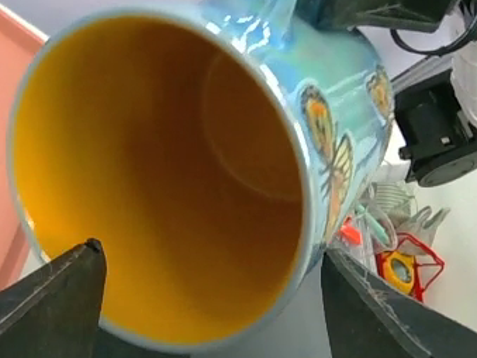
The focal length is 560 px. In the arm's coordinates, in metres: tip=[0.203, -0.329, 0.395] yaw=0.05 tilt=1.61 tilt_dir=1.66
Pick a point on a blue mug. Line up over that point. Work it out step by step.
Blue mug: at (148, 151)
Spot straight below the gripper: (209, 257)
Error right in the image ≈ -0.016 m
Error up in the image ≈ 0.040 m
Image right, in the arm's axes = (cos(yaw), sin(yaw)) = (cos(0.05), sin(0.05)) = (0.999, 0.050)
Image up, in the arm's axes = (-sin(yaw), cos(yaw)) = (-0.050, 0.999)
Move = error right × image right + error up × image up = -0.016 × (0.999, 0.050) + 0.040 × (-0.050, 0.999) = (-0.018, 0.039) m
Target = tip + move = (0.203, -0.329) + (-0.018, 0.039) = (0.185, -0.290) m
Length of the move = √((-0.018)² + 0.039²) = 0.043 m
Lined up already (within 0.02 m)? 0.043 ≥ 0.02, so no
